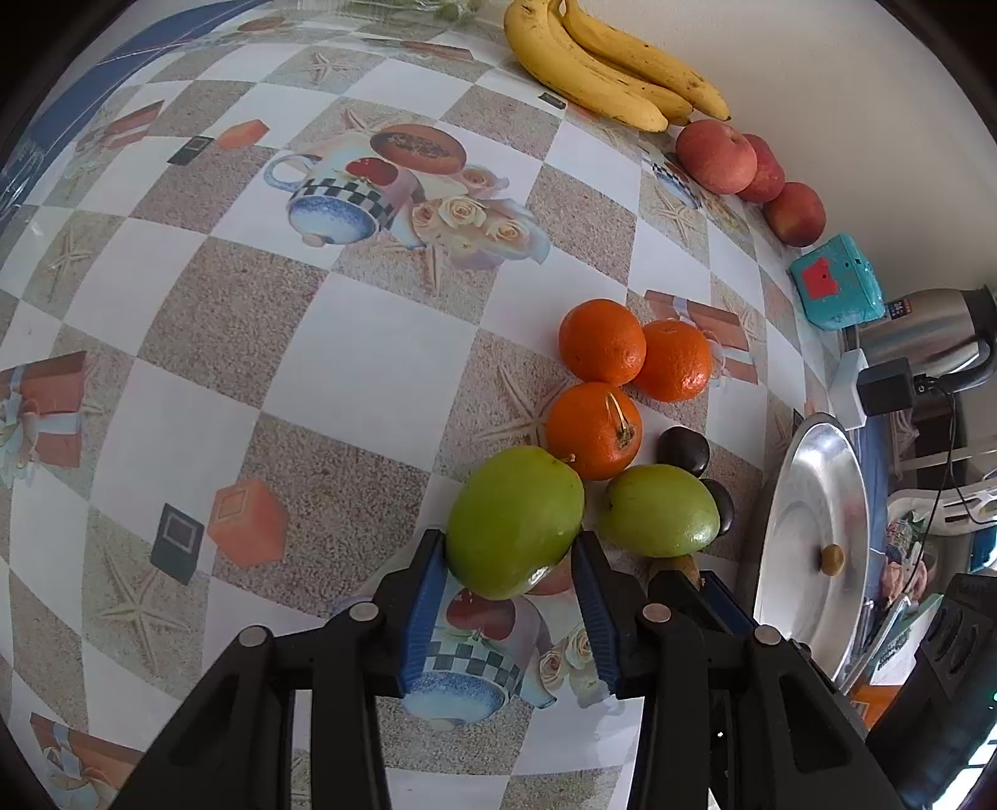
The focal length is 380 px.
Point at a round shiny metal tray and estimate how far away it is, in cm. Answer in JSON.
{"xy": [811, 507], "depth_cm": 22.9}
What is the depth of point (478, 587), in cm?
10.8
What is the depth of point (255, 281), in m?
0.117
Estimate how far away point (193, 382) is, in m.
0.104
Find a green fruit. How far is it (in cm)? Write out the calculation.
Location: (517, 510)
Edge pixels: (467, 587), (556, 459)
Apparent size = sqrt((556 - 467)^2 + (587 - 459)^2) = 156 px
Physical size: about 4.7 cm
Distance from the camera = focal length * physical size / apparent size = 380 * 4.7 / 156 = 11.4 cm
